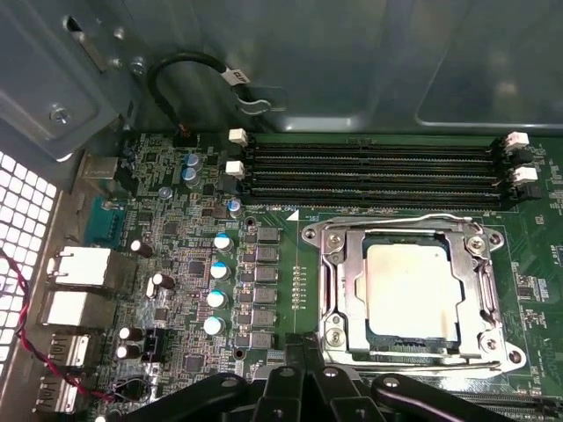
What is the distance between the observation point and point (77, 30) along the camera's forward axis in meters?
0.126

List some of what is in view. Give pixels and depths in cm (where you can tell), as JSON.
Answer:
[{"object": "cpu cover", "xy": [479, 300], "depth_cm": 16.1}, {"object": "wire locking lever", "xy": [413, 219]}]

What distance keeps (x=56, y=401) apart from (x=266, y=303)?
0.098 metres

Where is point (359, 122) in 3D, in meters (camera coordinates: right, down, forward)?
(0.044, -0.053, 0.199)

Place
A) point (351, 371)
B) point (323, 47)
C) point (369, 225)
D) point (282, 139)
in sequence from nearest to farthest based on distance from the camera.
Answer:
point (351, 371) < point (323, 47) < point (369, 225) < point (282, 139)

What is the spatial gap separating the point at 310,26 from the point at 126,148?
0.417 feet

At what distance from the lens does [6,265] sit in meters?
0.132

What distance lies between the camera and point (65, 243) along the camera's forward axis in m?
0.162

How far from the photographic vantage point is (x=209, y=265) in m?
0.180

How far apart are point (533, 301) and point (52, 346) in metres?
0.225

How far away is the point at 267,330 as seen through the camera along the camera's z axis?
0.166 meters

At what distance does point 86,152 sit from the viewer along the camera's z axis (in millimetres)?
175

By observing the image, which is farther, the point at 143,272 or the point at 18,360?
the point at 143,272

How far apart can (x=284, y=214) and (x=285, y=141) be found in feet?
0.146

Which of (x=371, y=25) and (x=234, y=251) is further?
(x=234, y=251)

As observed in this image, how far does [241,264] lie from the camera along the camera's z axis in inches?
7.04

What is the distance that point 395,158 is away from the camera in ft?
0.636

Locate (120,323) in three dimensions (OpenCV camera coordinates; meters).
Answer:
(-0.080, 0.053, 0.171)
